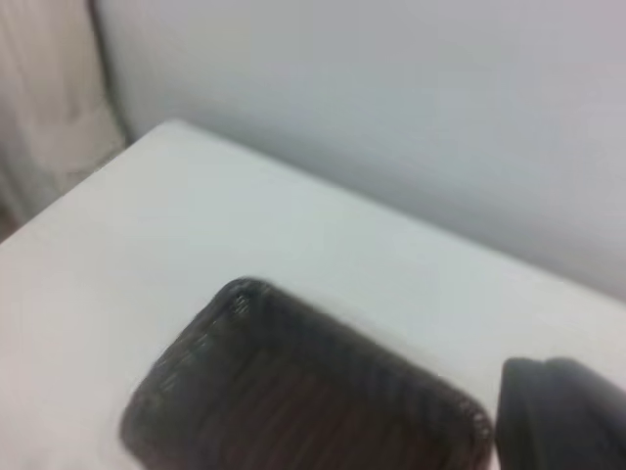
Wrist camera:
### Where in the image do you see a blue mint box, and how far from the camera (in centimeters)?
There isn't a blue mint box in this view.

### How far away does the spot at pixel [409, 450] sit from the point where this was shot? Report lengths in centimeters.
It's 55.9 centimeters away.

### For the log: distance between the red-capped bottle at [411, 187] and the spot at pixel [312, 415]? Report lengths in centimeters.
No red-capped bottle in view, so I can't say.

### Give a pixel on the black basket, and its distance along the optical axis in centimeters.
[303, 393], 60.7 centimeters

